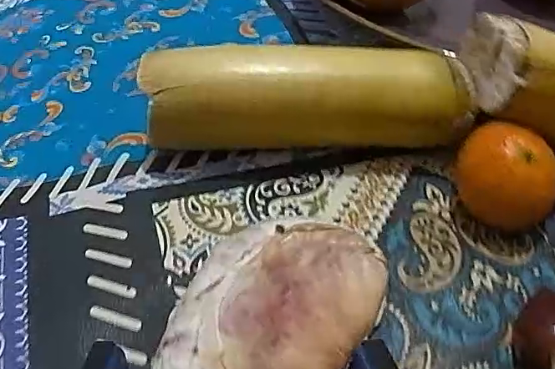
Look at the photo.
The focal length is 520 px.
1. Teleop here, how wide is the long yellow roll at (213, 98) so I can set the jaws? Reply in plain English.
It measures about 33 mm.
